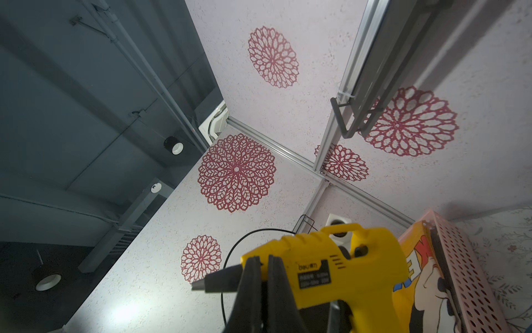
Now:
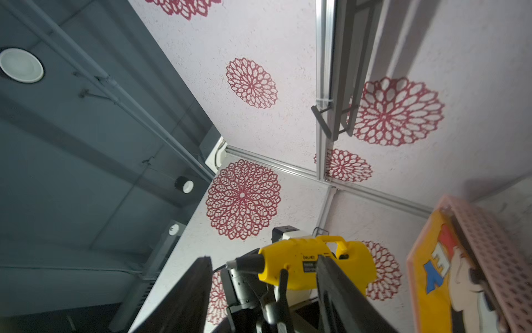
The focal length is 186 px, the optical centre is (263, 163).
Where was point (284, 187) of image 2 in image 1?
[280, 170]
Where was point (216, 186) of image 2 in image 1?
[211, 155]
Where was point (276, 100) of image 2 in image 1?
[294, 82]
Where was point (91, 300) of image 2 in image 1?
[62, 239]
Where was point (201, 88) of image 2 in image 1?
[217, 50]
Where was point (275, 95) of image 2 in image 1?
[294, 77]
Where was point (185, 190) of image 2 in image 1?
[174, 151]
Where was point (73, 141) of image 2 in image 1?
[58, 72]
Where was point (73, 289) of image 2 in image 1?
[44, 226]
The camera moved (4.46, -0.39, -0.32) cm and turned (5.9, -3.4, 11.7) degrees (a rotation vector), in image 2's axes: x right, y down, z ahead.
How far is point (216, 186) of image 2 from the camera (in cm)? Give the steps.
In image 1: (211, 155)
Lens distortion: small
Corrected for the turn = (211, 155) rotated by (-5.9, 3.4, -11.7) degrees = (224, 184)
Shift in x = 224 - 216 = 8 px, too small to triangulate
Estimated depth ≈ 97.1 cm
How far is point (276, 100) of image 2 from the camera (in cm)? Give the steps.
In image 1: (294, 82)
Lens distortion: small, but non-square pixels can throw off triangulation
Estimated depth ≈ 56.3 cm
